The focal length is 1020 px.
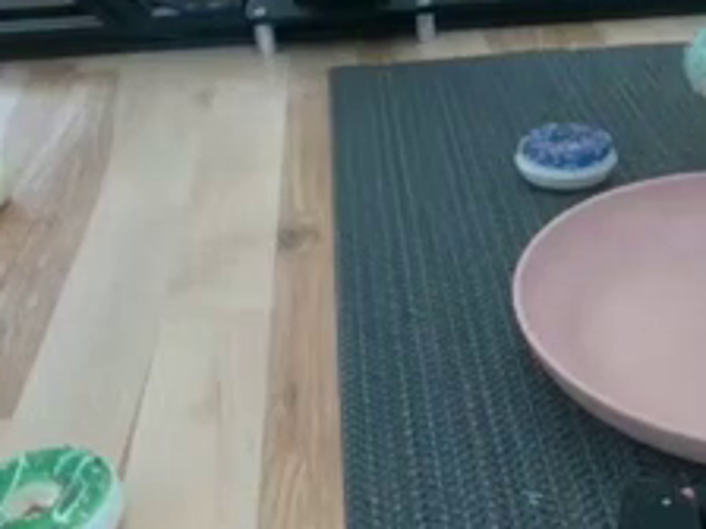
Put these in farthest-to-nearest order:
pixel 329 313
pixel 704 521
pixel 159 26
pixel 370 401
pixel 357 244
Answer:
pixel 159 26 > pixel 357 244 > pixel 329 313 > pixel 370 401 > pixel 704 521

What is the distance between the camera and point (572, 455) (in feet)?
1.093

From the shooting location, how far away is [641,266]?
41.7cm

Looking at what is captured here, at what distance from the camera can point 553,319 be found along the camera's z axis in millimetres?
377

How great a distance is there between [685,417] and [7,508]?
0.693ft

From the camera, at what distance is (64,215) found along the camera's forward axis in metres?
0.534

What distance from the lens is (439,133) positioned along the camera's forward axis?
578 millimetres

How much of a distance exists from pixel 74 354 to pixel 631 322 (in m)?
0.215

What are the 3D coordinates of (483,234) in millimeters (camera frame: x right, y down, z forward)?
(61, -14, 472)

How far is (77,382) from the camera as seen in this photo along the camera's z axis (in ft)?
1.340

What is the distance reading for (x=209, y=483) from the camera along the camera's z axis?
0.348 meters

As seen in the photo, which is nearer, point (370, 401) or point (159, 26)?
point (370, 401)

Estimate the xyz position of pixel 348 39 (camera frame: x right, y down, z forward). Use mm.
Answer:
(1, -152, 731)

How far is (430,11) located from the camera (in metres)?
0.721

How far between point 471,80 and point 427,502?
1.221 ft

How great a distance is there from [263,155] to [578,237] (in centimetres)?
21.5

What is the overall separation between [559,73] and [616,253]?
248 mm

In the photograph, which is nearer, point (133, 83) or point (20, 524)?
point (20, 524)

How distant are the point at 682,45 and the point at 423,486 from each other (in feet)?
1.461

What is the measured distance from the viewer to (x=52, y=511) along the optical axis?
1.056ft

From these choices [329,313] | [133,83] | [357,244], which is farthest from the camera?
[133,83]

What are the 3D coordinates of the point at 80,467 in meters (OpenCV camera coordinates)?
(-0.081, 0.063, 0.337)
